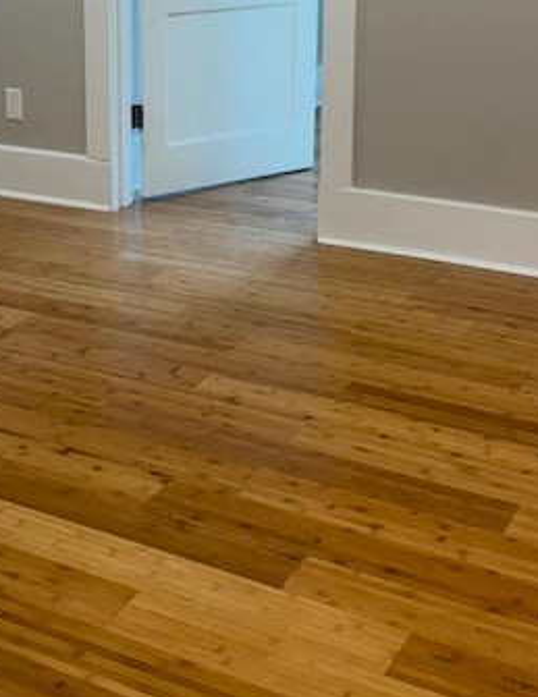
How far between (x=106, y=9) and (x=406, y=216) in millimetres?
1288

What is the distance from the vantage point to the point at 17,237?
4.36 metres

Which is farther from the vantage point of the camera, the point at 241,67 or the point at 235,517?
the point at 241,67

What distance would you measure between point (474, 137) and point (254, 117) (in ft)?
4.07

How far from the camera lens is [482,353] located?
3.46 m

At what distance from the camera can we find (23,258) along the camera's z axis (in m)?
4.15

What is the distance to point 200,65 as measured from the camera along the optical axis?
4.72 m

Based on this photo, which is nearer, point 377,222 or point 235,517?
point 235,517

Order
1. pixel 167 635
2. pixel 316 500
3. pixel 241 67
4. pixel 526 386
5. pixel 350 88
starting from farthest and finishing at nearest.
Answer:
pixel 241 67, pixel 350 88, pixel 526 386, pixel 316 500, pixel 167 635

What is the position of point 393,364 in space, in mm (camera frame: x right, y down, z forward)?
(320, 34, 3388)

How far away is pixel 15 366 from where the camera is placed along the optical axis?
10.9 ft

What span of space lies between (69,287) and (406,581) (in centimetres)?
178

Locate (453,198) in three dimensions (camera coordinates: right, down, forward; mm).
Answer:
(585, -482, 4098)

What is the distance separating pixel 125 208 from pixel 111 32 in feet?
2.18

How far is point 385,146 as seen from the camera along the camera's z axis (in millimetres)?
4138

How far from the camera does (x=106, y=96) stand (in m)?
4.51

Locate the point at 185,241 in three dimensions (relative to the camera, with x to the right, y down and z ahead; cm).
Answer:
(-28, -36, 434)

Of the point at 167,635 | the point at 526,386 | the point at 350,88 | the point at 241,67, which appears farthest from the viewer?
the point at 241,67

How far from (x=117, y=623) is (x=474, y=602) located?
2.10ft

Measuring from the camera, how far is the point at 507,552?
2.57m

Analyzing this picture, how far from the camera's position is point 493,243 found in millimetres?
4073

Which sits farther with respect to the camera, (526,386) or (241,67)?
(241,67)

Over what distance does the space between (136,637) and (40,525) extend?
41 centimetres
